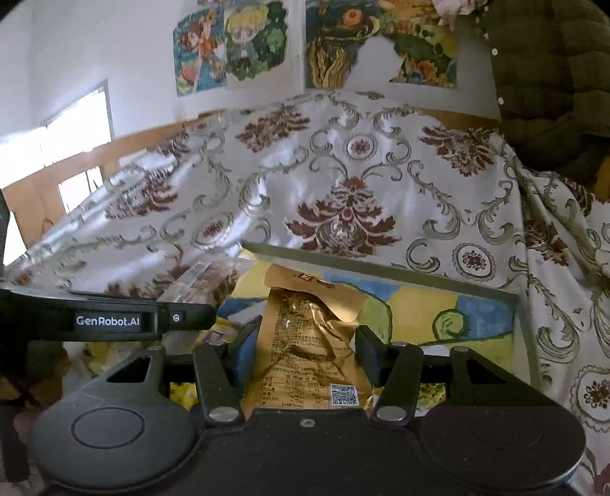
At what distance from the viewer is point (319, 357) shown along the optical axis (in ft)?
0.428

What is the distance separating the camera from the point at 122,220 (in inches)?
15.63

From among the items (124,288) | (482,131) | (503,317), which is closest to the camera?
(503,317)

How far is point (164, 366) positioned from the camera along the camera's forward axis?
74 mm

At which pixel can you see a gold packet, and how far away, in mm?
(305, 336), 138 mm

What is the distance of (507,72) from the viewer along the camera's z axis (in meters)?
0.456

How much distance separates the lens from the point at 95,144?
1167 mm

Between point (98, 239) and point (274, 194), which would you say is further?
point (274, 194)

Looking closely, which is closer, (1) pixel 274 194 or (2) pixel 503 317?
(2) pixel 503 317

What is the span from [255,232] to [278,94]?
74.4 cm

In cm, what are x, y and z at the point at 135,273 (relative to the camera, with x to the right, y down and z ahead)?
(-23.2, 1.5, 33.2)

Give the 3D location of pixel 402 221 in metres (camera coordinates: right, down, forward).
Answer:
(0.143, -0.063, 0.421)

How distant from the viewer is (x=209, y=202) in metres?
0.463

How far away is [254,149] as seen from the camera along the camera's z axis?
0.520 m

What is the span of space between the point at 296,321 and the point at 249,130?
550 millimetres

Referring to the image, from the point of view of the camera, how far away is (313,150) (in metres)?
0.503

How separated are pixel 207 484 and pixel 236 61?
1.173m

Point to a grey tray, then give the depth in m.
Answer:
[381, 269], 0.309 m

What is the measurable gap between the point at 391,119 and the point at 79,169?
27.44 inches
